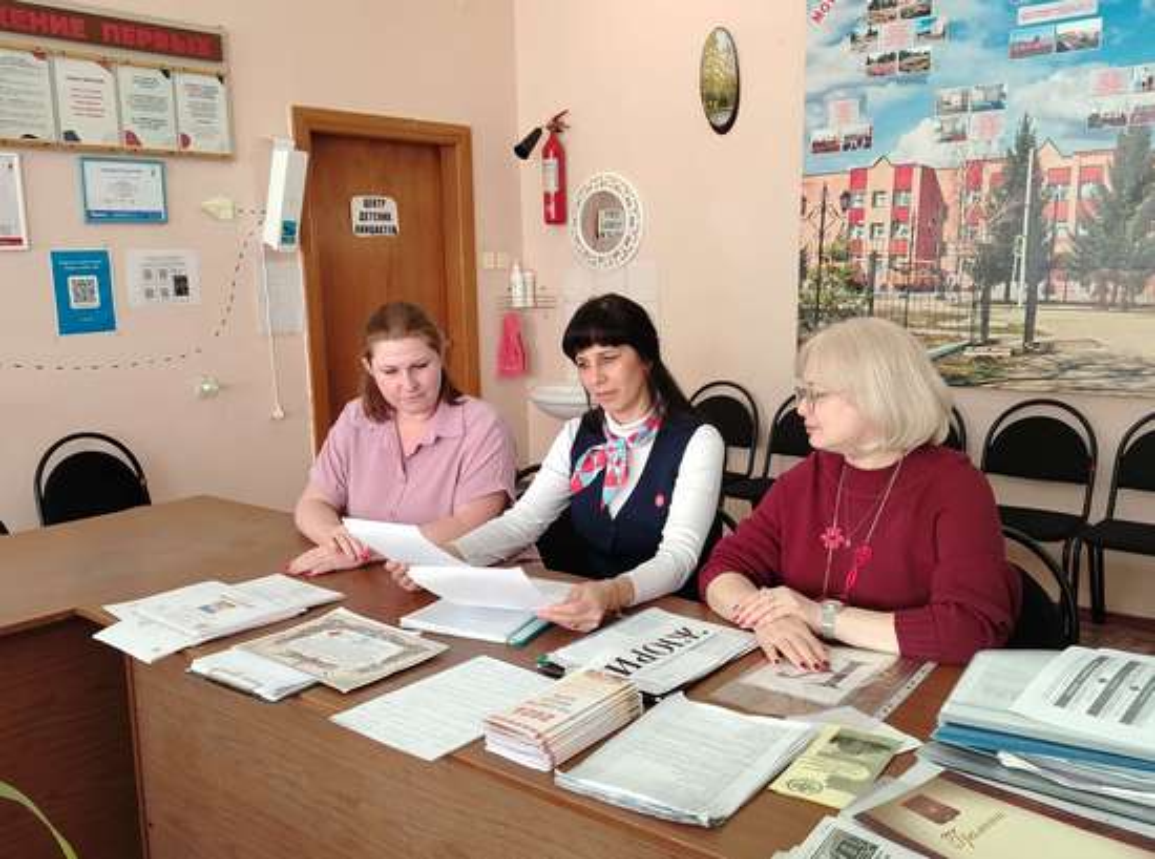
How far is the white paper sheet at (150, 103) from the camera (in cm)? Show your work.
Opposite edges: (144, 67), (149, 149)
True size ≈ 32.1 cm
Size in the image = √((149 - 144)² + (149 - 67)²) = 82 px
Focal length ≈ 800 px
Distance = focal length × true size / size in the image = 800 × 32.1 / 82 = 313.2 cm
